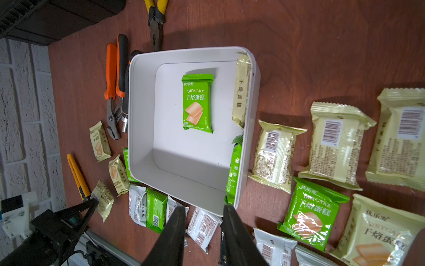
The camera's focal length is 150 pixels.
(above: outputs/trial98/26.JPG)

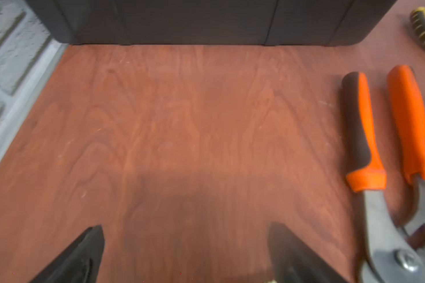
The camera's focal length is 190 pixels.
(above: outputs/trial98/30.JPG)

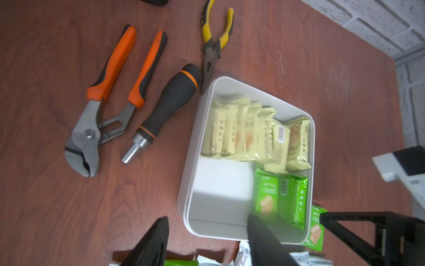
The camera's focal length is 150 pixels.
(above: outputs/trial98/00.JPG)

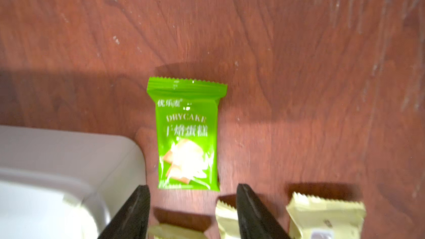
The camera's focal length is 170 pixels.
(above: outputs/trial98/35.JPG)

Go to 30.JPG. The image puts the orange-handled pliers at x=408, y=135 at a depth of fifteen centimetres.
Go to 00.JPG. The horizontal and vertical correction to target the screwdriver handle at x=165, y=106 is six centimetres left and three centimetres up.
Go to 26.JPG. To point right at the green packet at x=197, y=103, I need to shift two centimetres left and two centimetres up.
